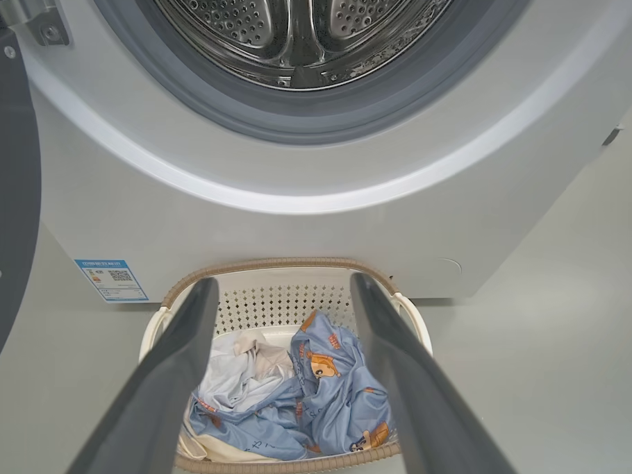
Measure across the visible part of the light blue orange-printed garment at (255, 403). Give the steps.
True span: about 13.8 cm
Opposite edges: (244, 451), (269, 345)
Apparent span = sqrt((269 - 244)^2 + (451 - 345)^2) = 109 px
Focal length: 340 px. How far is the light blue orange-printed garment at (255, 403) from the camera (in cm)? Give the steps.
Depth = focal length * true span / apparent span = 340 * 13.8 / 109 = 43.0 cm
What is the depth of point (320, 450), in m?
0.38
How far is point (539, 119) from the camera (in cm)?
30.1
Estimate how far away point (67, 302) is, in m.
0.56
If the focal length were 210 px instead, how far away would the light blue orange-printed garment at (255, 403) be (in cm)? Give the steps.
Depth = focal length * true span / apparent span = 210 * 13.8 / 109 = 26.6 cm
